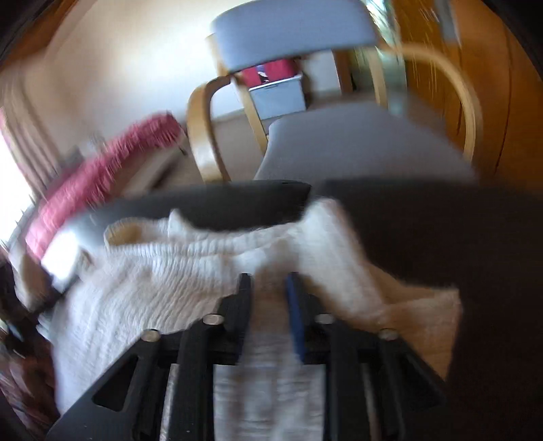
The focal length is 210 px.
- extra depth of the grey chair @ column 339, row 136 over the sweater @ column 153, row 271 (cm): 25.5
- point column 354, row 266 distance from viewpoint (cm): 9.6
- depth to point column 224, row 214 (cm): 22.9
